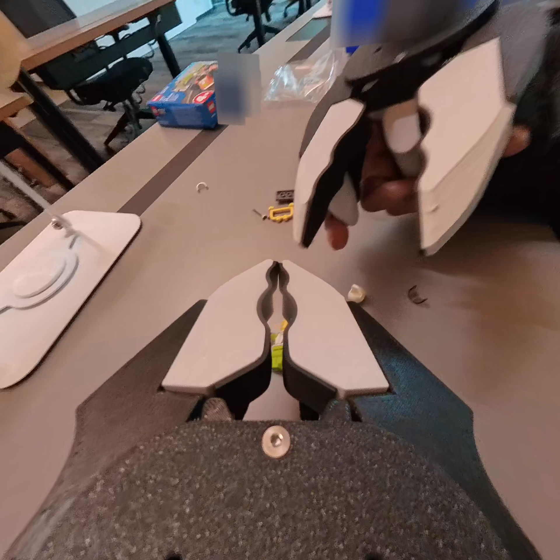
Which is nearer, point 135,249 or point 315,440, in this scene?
point 315,440

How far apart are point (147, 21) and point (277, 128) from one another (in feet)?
6.36

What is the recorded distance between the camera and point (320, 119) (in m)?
0.14

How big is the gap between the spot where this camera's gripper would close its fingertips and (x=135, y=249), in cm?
23.2

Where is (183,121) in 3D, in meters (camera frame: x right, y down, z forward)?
(-0.178, -0.293, 0.434)

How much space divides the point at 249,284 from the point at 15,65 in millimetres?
320

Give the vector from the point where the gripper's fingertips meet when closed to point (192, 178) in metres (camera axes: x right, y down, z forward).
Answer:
(-0.129, -0.142, 0.208)

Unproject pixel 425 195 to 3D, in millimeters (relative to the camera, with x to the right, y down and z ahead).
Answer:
(52, -30, 83)

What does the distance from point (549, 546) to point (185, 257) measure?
0.32m

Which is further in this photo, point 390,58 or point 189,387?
point 390,58

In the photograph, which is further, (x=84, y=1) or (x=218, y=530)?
(x=84, y=1)

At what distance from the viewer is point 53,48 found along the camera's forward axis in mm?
1052

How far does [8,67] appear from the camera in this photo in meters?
0.21

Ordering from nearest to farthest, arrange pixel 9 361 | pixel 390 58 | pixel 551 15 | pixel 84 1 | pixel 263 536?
pixel 263 536 < pixel 390 58 < pixel 9 361 < pixel 551 15 < pixel 84 1

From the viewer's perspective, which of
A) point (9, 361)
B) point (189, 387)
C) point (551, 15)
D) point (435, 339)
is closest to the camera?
point (189, 387)

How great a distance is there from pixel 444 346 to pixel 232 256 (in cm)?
20.4

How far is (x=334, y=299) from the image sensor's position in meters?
0.10

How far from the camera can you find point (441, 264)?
0.20 meters

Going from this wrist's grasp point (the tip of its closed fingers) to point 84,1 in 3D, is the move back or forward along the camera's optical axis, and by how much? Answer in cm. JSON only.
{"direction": "forward", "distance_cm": 296.7}

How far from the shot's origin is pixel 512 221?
212 mm

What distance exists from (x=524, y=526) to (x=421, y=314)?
0.12 meters

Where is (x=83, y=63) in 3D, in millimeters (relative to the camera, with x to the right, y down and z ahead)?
(-995, -1096, 1191)

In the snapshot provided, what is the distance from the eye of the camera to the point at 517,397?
0.15 m

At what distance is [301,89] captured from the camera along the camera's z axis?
401 millimetres

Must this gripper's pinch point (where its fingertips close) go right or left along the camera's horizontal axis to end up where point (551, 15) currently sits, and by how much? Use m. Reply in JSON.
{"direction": "right", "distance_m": 0.373}

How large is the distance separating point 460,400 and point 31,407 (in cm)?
33.4

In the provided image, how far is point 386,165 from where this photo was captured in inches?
6.48
